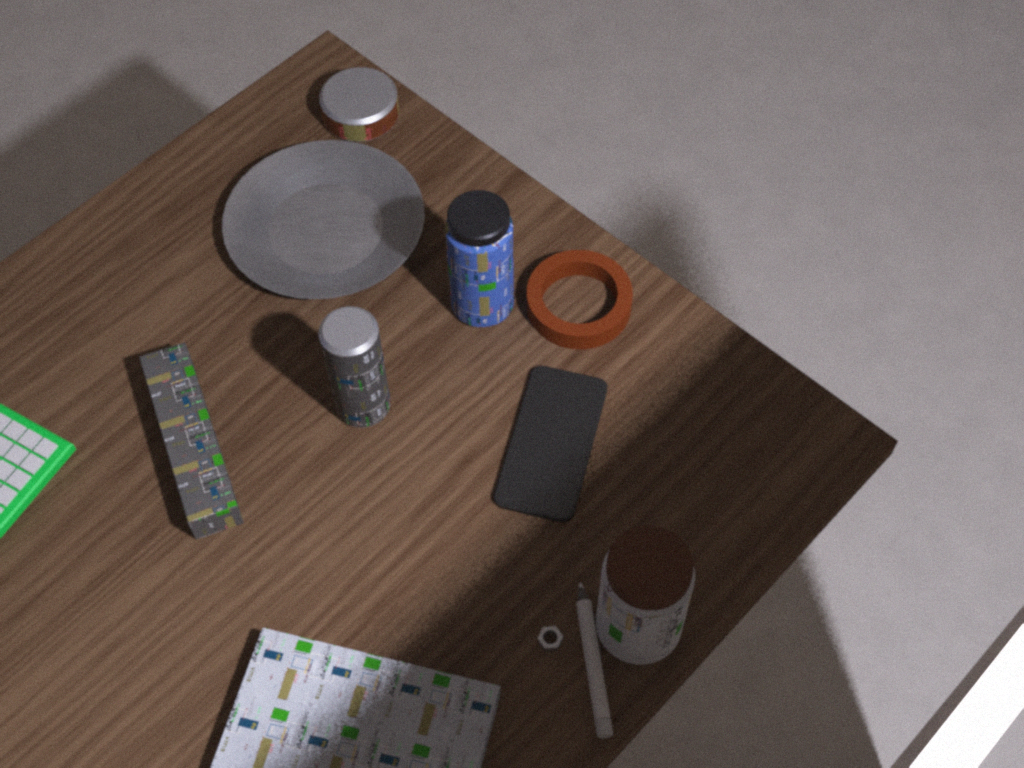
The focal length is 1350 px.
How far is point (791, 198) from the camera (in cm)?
241.6
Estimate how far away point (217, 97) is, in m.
2.556
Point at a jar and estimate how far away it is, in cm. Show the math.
Position in the image: (480, 258)
Opposite edges: (447, 259), (512, 257)
Span in pixels = √((512 − 447)² + (259 − 257)²) = 65 px
Real span ≈ 6.1 cm
Depth = focal length × real span / span in pixels = 1350 × 6.1 / 65 = 126.7 cm
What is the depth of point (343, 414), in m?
1.277
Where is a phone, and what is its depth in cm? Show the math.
Position in the image: (551, 444)
Opposite edges: (513, 433), (590, 453)
Span in pixels = √((590 − 513)² + (453 − 433)²) = 80 px
Real span ≈ 7.6 cm
Depth = focal length × real span / span in pixels = 1350 × 7.6 / 80 = 128.2 cm
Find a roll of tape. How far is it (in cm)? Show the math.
Position in the image: (579, 267)
Opposite edges: (527, 300), (631, 300)
Span in pixels = 631 − 527 = 104 px
Real span ≈ 10.3 cm
Depth = focal length × real span / span in pixels = 1350 × 10.3 / 104 = 133.7 cm
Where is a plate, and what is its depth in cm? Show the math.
Position in the image: (323, 219)
Opposite edges: (223, 219), (423, 219)
Span in pixels = 423 − 223 = 200 px
Real span ≈ 20.8 cm
Depth = focal length × real span / span in pixels = 1350 × 20.8 / 200 = 140.4 cm
